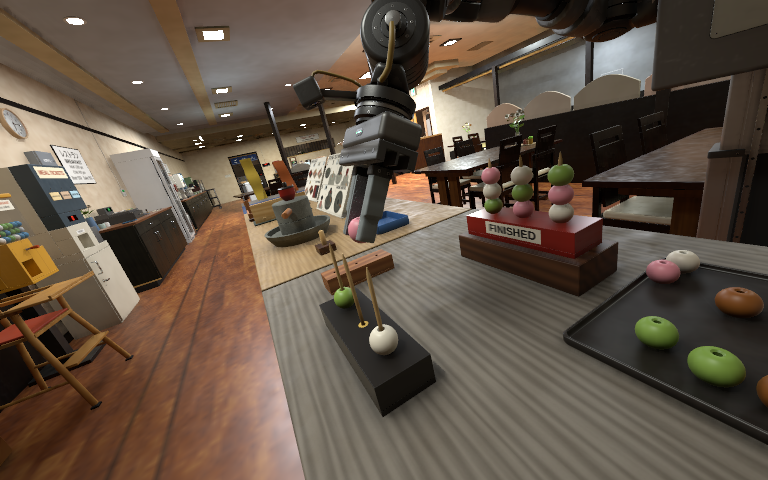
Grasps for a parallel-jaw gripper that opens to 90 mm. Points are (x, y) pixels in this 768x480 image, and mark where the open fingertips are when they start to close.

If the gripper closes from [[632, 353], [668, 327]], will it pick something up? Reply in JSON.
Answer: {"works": true}

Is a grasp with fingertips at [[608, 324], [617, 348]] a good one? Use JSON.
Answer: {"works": false, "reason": "misses"}

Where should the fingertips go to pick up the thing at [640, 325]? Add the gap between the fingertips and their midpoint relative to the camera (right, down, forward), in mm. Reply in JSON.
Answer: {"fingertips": [[621, 332], [694, 350]], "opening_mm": 54, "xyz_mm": [281, 105, 289]}

